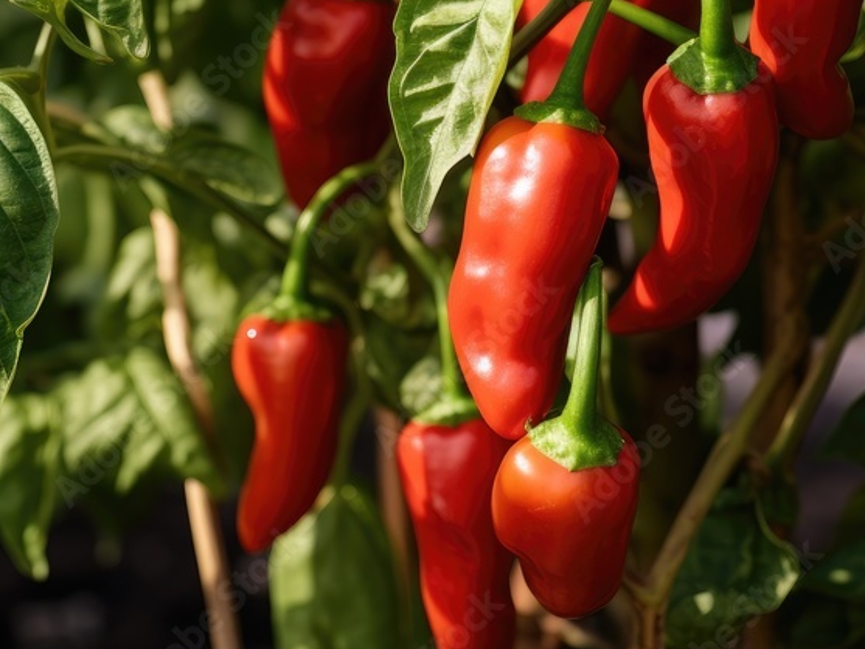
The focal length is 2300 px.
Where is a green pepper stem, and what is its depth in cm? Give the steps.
Position in the image: (440, 298)
Edge pixels: (398, 191), (465, 402)
Size in the image = √((465 − 398)² + (402 − 191)²) = 221 px
Real size ≈ 6.1 cm
Depth = focal length × real size ÷ size in the image = 2300 × 6.1 ÷ 221 = 63.5 cm
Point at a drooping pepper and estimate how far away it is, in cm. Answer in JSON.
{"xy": [704, 160], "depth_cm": 53.1}
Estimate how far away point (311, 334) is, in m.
0.639
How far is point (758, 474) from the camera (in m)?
0.656
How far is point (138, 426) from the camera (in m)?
0.708
